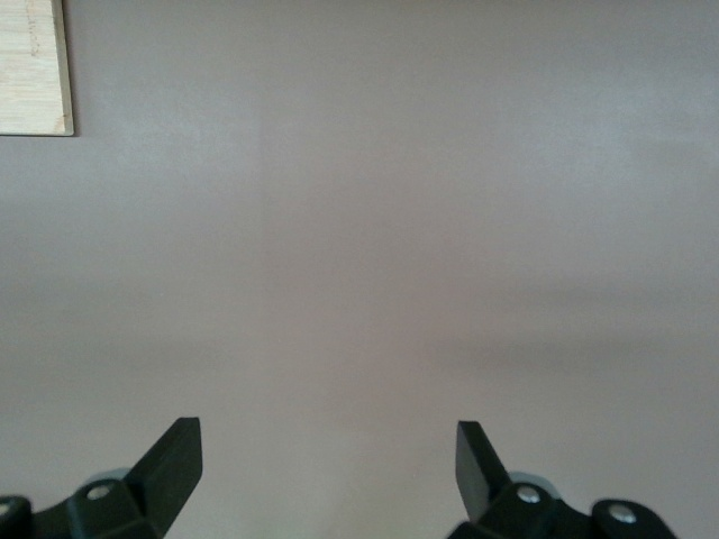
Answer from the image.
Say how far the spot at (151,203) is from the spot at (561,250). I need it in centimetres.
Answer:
53.4 centimetres
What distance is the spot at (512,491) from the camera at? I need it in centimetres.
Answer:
10.6 centimetres
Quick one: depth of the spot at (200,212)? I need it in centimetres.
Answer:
56.1 centimetres
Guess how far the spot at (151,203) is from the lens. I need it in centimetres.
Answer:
56.0 centimetres
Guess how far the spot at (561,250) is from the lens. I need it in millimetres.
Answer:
559 millimetres
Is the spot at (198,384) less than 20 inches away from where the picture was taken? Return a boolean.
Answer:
false
